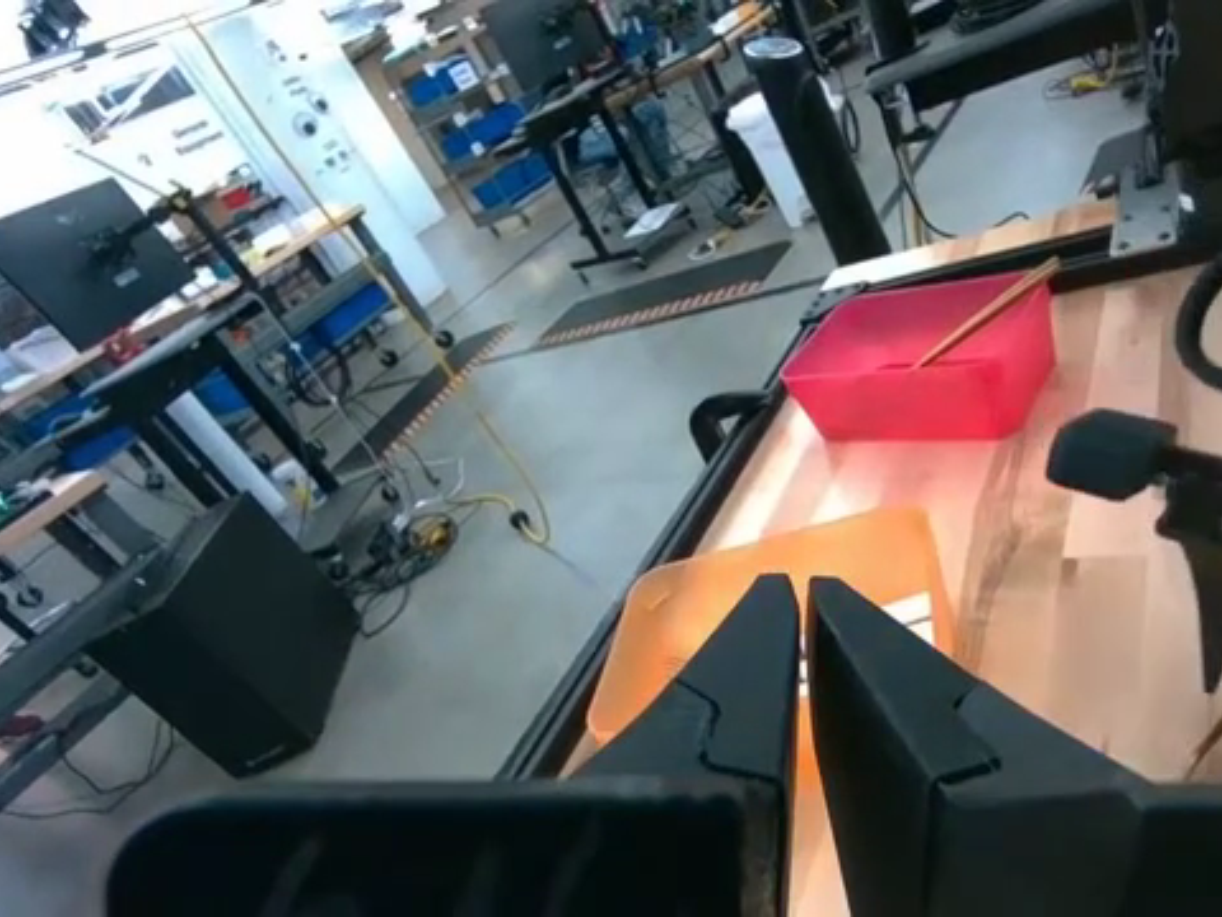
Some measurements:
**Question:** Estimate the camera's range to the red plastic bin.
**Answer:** 61.2 cm.

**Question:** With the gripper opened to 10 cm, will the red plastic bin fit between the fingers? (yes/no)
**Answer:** No.

